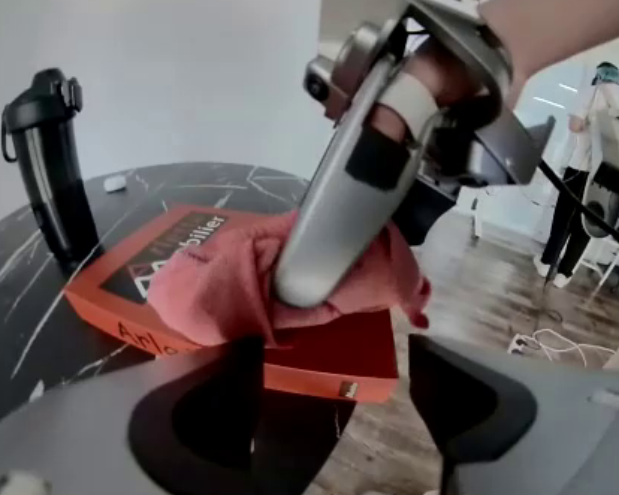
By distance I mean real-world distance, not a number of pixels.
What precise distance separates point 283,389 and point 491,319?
1301 millimetres

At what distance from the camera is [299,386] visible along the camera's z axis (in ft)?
0.396

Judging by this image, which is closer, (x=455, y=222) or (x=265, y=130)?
(x=265, y=130)

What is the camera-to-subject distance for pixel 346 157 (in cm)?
8.7

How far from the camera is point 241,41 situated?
777 mm

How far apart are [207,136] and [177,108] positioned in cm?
17.9

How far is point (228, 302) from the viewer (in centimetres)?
10.5

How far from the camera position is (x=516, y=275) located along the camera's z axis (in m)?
1.215

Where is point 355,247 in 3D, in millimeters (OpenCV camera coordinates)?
(20, 0, 98)

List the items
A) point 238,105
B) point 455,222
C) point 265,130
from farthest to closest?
point 455,222 > point 265,130 > point 238,105

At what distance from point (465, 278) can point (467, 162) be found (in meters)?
1.459

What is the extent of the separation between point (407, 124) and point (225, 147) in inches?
42.77

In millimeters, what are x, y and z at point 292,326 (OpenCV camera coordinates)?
(-9, 41, 116)

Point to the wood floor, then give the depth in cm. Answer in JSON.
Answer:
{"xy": [489, 296], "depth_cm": 108.3}

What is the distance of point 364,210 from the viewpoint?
9.3 cm

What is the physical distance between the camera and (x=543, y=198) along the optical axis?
55.59 inches

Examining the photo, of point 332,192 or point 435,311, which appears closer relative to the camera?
point 332,192

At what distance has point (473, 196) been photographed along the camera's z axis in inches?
69.97
